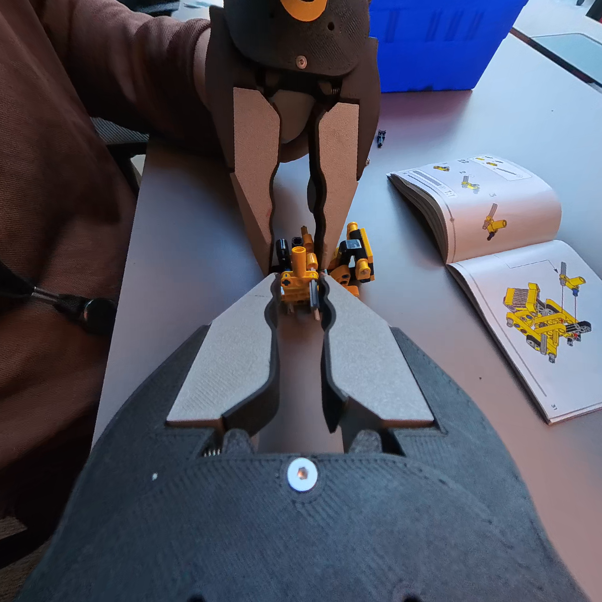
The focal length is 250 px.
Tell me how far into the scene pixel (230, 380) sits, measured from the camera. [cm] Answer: about 7.4 cm
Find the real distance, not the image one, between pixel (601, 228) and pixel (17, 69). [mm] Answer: about 472 mm
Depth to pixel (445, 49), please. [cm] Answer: about 29.7 cm
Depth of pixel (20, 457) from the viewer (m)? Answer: about 0.175 m
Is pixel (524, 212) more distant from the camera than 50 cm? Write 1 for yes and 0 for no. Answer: 0
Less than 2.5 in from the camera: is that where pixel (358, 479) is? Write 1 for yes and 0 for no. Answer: 1
